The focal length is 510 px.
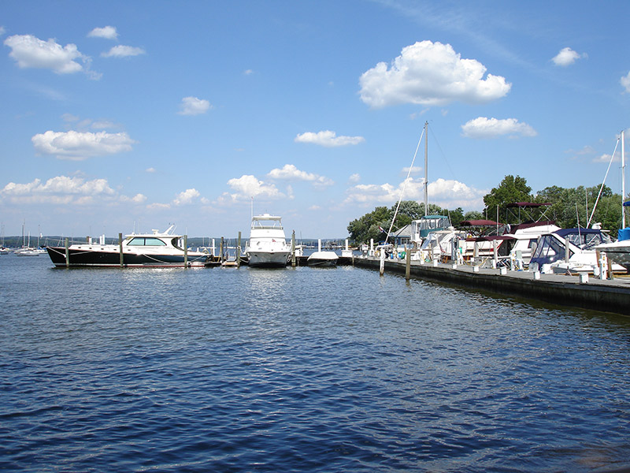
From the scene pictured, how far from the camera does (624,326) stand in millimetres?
17938

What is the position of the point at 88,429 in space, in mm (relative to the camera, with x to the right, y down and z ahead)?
(-4007, 3408, 9109)

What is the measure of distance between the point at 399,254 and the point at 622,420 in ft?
166

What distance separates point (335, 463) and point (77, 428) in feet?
15.7

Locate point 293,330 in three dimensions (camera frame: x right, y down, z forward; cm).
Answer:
(-79, 345, 1886)

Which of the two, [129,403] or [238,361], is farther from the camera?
[238,361]

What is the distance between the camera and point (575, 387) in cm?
1111

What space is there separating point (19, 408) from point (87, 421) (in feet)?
5.73

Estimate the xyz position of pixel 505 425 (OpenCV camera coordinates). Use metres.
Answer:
(3.32, 3.29, 8.98)

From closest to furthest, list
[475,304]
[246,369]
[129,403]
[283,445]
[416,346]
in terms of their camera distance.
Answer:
[283,445]
[129,403]
[246,369]
[416,346]
[475,304]

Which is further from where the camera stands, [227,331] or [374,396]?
[227,331]

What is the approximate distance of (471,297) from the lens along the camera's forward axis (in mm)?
28656

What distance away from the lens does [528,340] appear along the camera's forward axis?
52.8ft

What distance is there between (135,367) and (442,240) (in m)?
42.5

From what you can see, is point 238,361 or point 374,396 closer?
point 374,396

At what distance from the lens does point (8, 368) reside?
13.2 meters

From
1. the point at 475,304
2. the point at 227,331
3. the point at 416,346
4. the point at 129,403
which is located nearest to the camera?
the point at 129,403

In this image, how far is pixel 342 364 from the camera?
13422mm

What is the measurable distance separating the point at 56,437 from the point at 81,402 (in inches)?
71.7

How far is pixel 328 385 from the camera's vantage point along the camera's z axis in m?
11.6

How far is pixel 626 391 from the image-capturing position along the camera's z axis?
423 inches

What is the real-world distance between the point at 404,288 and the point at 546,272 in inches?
358

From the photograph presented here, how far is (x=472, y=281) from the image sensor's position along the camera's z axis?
3256 cm
